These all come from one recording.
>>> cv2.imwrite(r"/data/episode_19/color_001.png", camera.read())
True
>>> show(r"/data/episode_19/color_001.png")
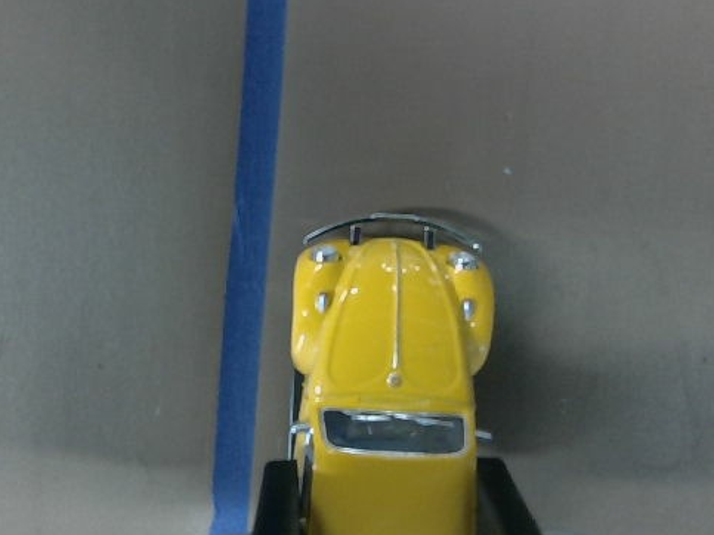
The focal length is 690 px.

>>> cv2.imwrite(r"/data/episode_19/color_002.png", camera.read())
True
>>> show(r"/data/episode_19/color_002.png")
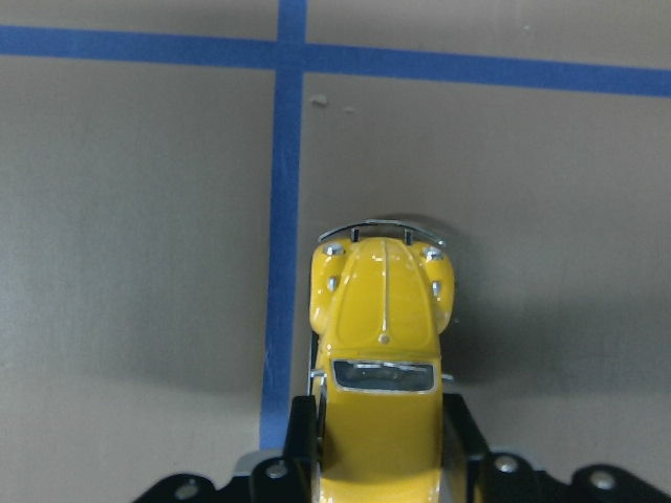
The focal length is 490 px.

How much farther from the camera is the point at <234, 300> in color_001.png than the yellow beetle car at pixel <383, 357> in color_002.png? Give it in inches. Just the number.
1.5
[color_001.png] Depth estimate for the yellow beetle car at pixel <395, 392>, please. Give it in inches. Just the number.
5.6
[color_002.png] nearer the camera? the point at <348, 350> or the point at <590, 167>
point at <348, 350>
